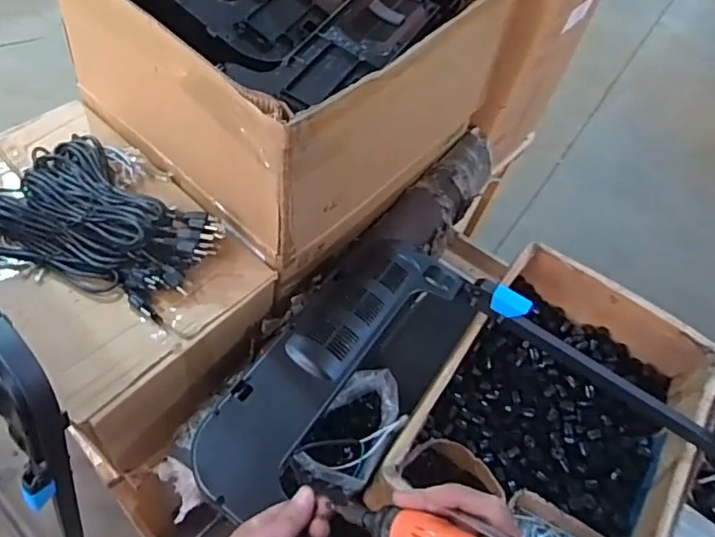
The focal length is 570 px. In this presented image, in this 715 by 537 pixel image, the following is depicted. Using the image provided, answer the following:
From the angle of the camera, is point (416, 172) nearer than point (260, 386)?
No

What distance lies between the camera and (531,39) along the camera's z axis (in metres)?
1.047

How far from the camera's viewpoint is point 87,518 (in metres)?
1.299

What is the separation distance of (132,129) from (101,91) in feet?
0.282

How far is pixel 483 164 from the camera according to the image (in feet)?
3.824

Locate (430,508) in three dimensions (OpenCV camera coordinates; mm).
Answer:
(58, 196, 482)

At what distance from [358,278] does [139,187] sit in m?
0.398

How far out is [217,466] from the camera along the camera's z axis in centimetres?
68.9

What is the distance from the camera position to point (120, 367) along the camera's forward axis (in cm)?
72.6

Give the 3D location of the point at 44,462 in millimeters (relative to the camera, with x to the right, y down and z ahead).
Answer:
(-390, 241, 675)

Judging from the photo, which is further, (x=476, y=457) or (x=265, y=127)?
(x=476, y=457)

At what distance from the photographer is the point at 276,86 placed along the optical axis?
28.67 inches

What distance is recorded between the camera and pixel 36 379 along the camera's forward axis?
1.942 feet

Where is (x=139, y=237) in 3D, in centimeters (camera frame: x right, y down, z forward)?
(-31.9, -4.6, 79.7)

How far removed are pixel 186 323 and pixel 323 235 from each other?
24.7 cm

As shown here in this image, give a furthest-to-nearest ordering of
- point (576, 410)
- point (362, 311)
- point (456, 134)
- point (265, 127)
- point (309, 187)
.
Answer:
point (456, 134) > point (576, 410) > point (362, 311) > point (309, 187) > point (265, 127)

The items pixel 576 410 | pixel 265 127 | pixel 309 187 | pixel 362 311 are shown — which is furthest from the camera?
pixel 576 410

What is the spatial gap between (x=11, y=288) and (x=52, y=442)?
0.245 meters

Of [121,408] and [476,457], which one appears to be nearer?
[121,408]

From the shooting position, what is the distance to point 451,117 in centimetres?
104.5

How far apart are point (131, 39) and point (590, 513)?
0.956 metres

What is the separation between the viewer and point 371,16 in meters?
0.856

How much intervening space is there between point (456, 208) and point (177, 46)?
1.944 feet
